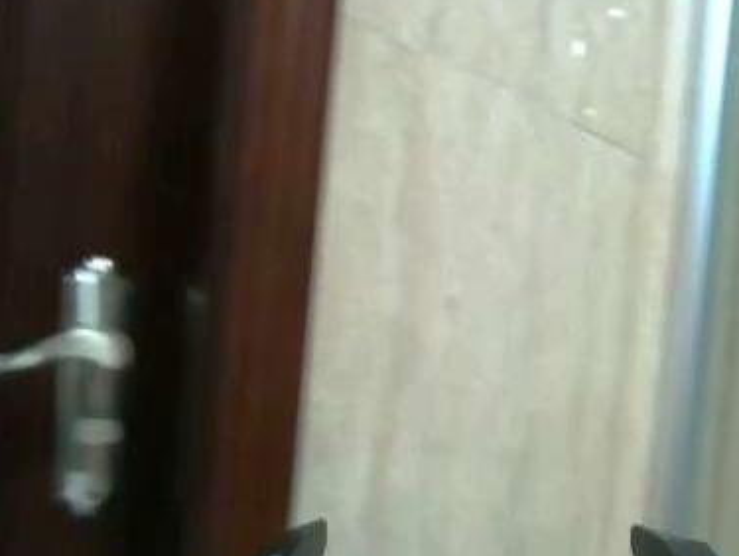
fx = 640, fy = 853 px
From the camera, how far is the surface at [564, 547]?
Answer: I'd estimate 0.625 m.
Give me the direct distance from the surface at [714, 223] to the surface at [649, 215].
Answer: Around 0.091 m.
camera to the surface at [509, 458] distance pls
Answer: Roughly 0.589 m from the viewpoint.
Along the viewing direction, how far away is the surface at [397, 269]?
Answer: 0.533 m or so.
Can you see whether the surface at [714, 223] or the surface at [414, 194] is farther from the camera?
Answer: The surface at [714, 223] is deeper.
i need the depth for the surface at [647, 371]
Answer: 0.679 m, roughly.
